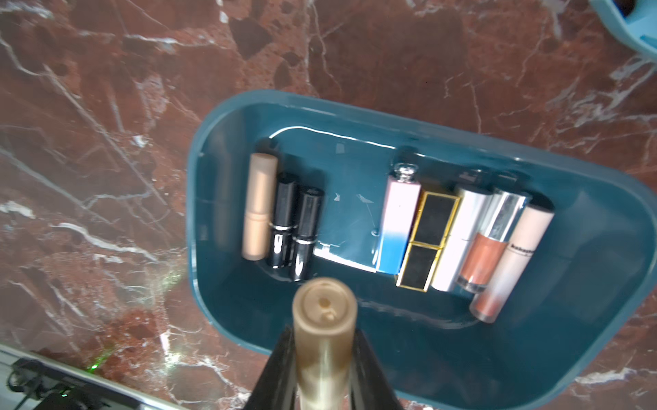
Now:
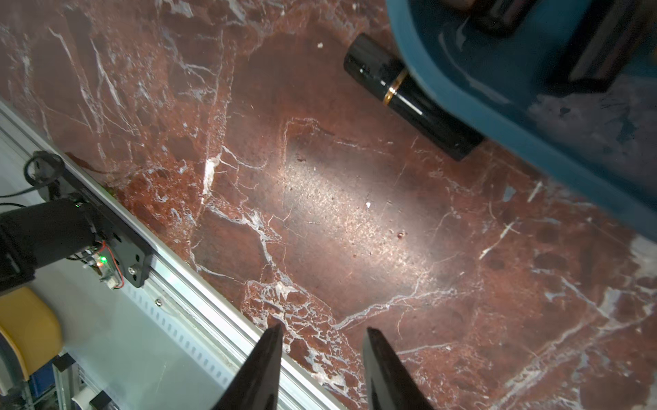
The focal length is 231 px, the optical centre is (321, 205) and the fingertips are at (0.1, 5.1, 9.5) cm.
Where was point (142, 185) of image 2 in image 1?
[117, 360]
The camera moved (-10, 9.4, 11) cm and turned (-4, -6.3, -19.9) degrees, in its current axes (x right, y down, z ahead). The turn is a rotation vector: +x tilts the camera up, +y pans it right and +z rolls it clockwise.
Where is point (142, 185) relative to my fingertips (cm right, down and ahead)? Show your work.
Same point in image 1: (117, 360)
Lens distortion: small, but non-square pixels can throw off triangulation
Depth by eye ~ 24.4 cm
Right of the camera = (x - centre x) * depth / focal length = (142 - 321) * 24.4 / 231 = -18.9 cm
Down from the camera = (y - centre y) * depth / focal length = (185 - 205) * 24.4 / 231 = -2.1 cm
From the fingertips = (right, down, depth) - fingertips = (-18.9, -2.1, 24.4) - (0.1, 5.1, 9.5) = (-19.0, -7.2, 14.9) cm
Would closing now pinch that exact spot? no
